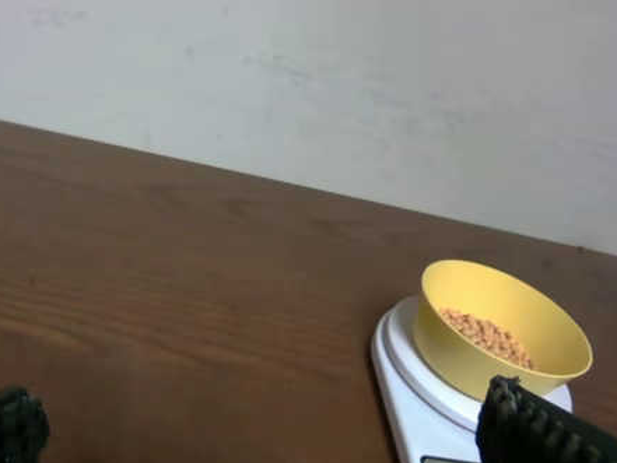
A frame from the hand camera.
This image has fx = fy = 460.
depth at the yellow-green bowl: 371 millimeters
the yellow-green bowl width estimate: 111 millimeters
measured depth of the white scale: 302 millimeters
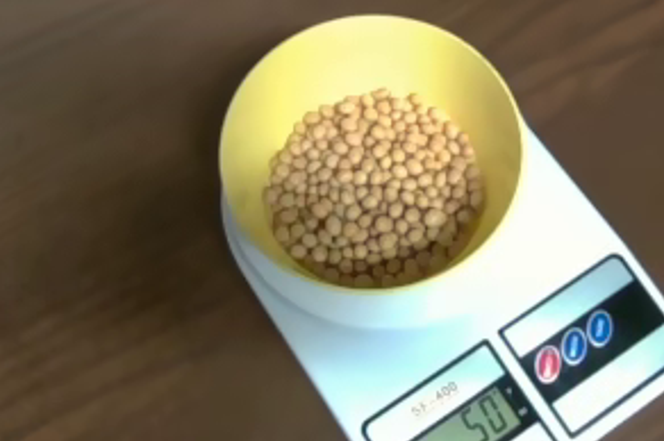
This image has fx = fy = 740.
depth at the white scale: 320 millimeters
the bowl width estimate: 118 millimeters
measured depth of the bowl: 323 millimeters
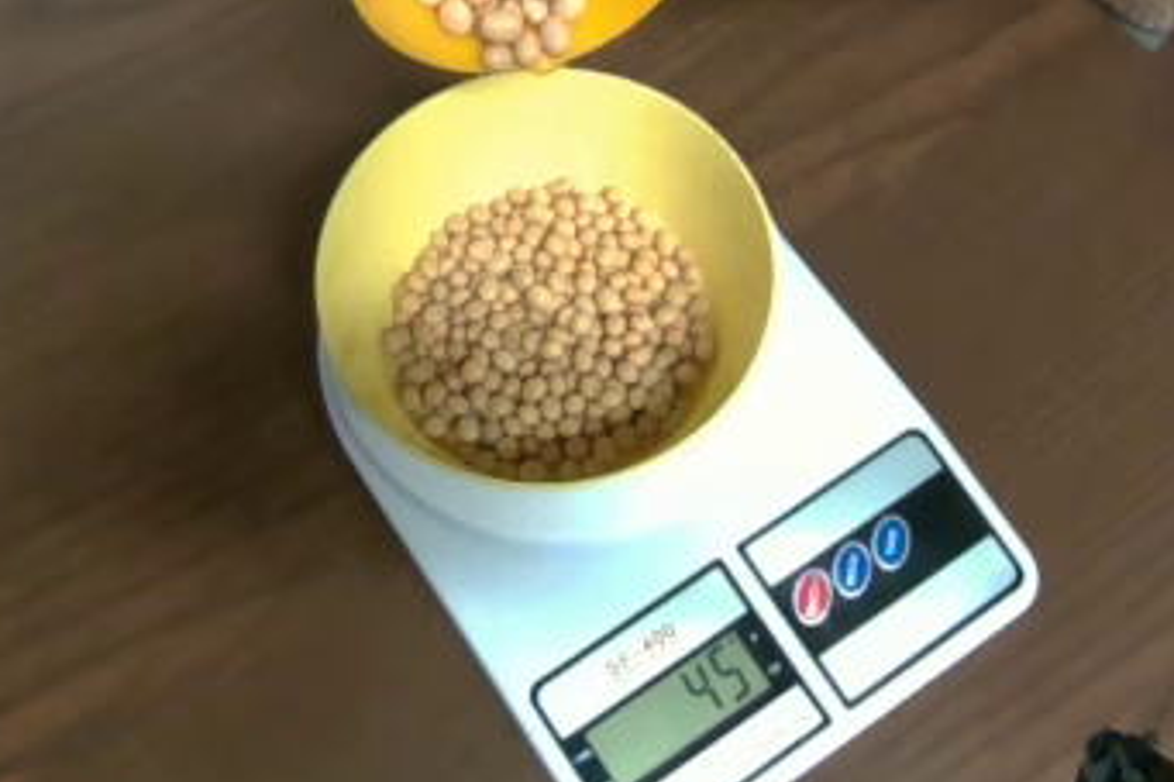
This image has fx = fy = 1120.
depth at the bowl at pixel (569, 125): 321 millimeters
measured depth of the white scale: 319 millimeters
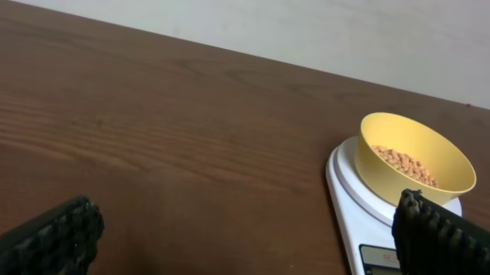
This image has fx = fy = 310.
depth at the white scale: 303 millimeters
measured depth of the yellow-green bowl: 370 millimeters
